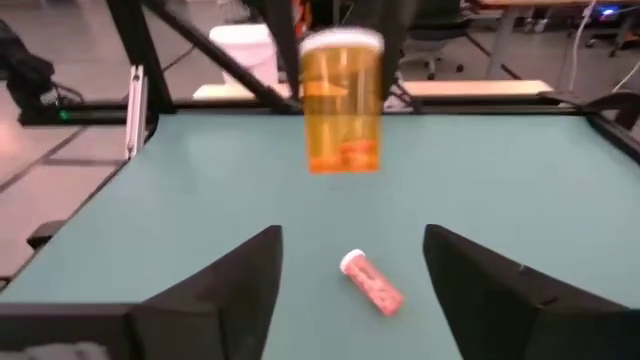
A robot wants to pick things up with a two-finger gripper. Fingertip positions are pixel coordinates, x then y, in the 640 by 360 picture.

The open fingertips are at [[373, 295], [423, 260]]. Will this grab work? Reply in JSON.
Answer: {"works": false, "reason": "finger_hits_object"}

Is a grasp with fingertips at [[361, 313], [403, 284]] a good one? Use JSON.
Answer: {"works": true}

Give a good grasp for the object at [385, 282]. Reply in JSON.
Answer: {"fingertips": [[332, 262], [411, 319]]}

